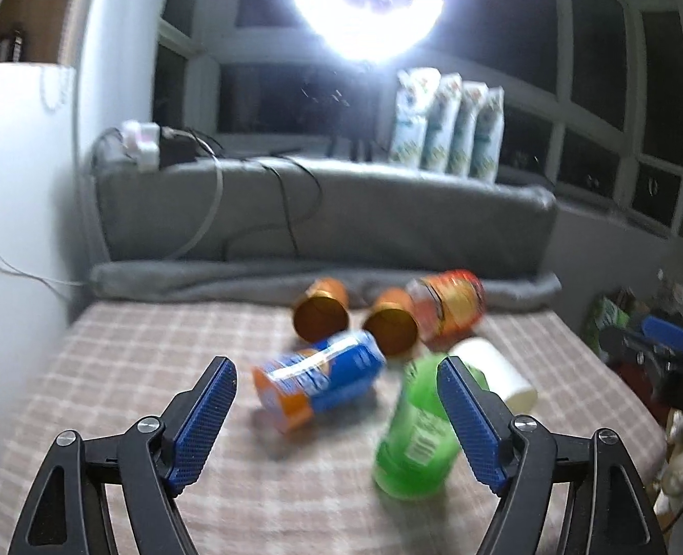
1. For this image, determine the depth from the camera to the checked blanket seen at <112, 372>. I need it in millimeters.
289
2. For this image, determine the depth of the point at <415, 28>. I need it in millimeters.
422
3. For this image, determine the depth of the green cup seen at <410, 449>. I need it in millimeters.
186
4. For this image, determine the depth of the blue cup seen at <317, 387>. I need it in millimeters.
266
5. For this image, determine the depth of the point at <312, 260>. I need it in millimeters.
493
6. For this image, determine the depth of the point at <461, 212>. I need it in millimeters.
487
